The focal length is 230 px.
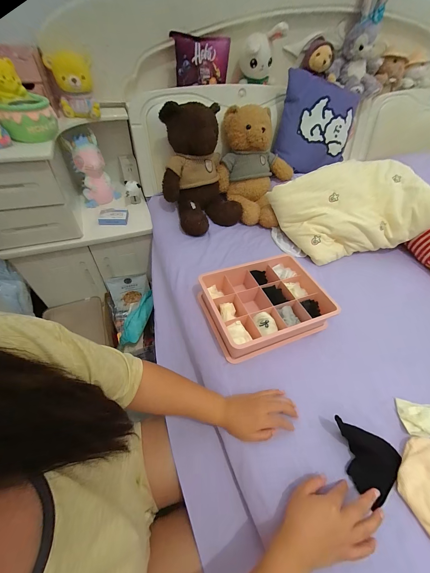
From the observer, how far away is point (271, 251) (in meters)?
0.799

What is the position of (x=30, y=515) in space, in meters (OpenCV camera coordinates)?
(-0.143, 0.178, 0.179)

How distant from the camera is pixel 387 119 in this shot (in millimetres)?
1239

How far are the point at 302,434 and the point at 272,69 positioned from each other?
1.239 metres

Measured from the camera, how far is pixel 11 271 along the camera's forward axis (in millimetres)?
804

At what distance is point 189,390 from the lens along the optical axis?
442 millimetres

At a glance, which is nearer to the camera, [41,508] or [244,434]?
[41,508]

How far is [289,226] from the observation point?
2.631ft

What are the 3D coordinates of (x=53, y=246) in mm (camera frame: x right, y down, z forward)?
(-556, -137, 794)

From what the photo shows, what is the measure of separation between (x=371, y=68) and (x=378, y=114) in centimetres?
21.3

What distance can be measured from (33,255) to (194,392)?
748 millimetres

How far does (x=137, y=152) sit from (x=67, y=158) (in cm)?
25.8

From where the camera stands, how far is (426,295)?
67.7 centimetres

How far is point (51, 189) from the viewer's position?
25.99 inches

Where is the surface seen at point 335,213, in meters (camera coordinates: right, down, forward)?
(0.398, -0.240, 0.759)

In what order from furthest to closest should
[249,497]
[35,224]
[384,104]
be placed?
[384,104]
[35,224]
[249,497]

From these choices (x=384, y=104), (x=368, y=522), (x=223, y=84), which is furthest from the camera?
(x=384, y=104)

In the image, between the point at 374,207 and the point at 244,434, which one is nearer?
the point at 244,434

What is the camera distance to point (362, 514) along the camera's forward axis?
0.347 metres

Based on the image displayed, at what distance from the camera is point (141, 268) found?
102.3 cm

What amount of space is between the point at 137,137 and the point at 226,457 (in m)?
1.065

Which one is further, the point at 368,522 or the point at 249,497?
the point at 249,497

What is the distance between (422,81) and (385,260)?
113.6cm
